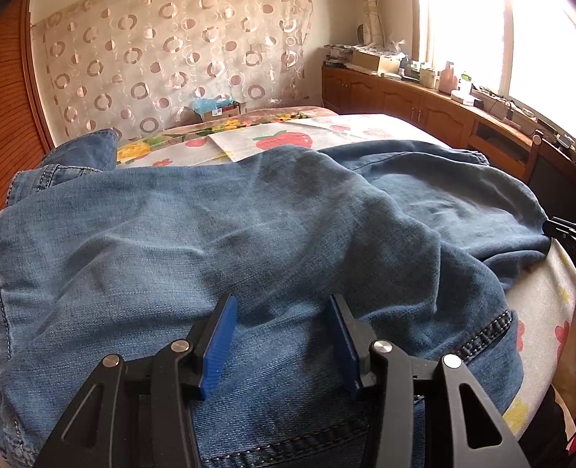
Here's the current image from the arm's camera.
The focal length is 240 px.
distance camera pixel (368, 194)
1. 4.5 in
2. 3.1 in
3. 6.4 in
3. 6.4 in

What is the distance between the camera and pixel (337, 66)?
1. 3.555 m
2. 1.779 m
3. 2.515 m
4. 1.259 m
2. 1.779 m

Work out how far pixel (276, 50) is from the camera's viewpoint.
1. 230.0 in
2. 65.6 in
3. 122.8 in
2. 65.6 in

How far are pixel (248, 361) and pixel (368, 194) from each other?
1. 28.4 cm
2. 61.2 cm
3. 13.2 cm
3. 13.2 cm

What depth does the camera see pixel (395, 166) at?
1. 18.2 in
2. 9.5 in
2. 9.5 in

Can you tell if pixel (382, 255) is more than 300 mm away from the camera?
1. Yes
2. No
2. No

